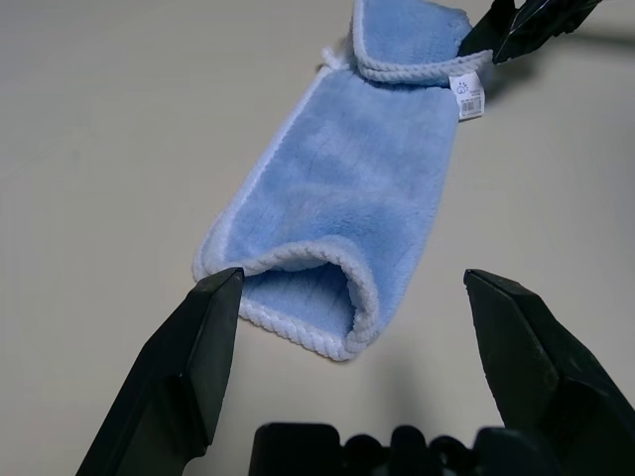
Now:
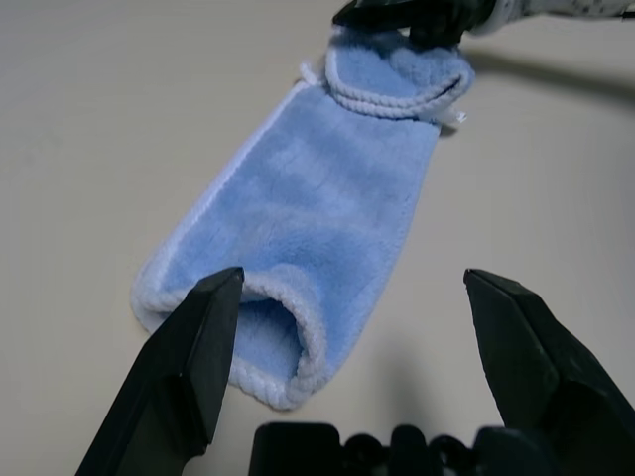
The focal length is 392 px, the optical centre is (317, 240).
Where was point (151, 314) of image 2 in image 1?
hidden
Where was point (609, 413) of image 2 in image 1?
on the gripper
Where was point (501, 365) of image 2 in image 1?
on the gripper
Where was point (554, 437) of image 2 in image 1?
on the gripper
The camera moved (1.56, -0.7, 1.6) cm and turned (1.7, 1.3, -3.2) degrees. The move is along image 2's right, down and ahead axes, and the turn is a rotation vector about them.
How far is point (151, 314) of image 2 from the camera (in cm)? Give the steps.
Match in image 1: hidden, so can't triangulate
Depth by eye ≈ 14.7 cm
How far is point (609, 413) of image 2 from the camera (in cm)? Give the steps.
Match in image 1: it moves with the camera, so can't triangulate
Depth by eye ≈ 6.5 cm
